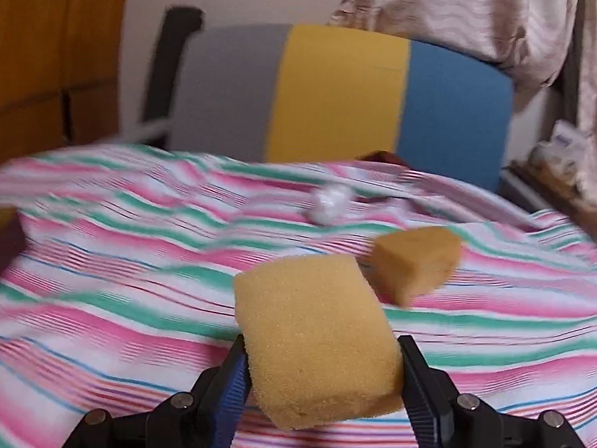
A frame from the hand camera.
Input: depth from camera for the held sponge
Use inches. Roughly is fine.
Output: About 4 inches.
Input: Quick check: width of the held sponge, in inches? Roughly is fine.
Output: About 2 inches.
